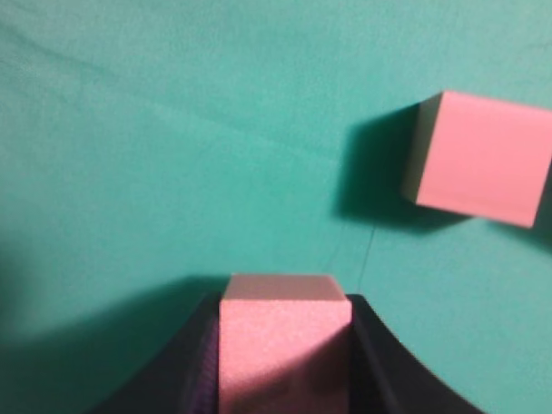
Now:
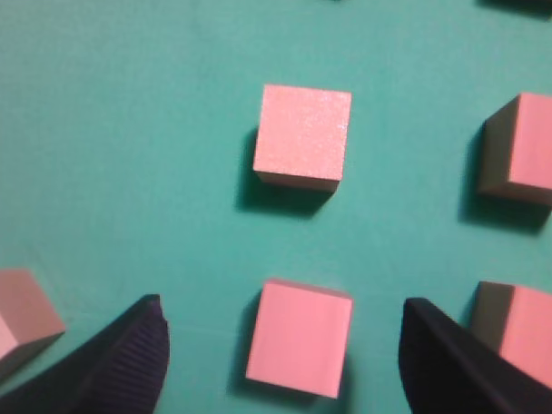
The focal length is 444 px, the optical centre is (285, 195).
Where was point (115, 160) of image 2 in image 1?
out of view
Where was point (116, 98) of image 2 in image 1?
out of view
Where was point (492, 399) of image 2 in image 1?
on the gripper
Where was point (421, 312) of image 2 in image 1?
on the gripper
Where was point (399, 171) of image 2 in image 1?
out of view
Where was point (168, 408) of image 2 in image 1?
out of view
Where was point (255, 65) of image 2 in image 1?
out of view
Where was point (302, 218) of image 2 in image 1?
out of view
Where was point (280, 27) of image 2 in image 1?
out of view
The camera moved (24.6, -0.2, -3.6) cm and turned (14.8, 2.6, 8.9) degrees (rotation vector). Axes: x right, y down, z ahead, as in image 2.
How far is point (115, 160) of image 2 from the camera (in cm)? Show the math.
Same point in image 1: out of view, so can't triangulate
Depth ~ 18.5 cm
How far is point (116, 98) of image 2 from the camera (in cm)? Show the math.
Same point in image 1: out of view, so can't triangulate
Depth ~ 18.8 cm
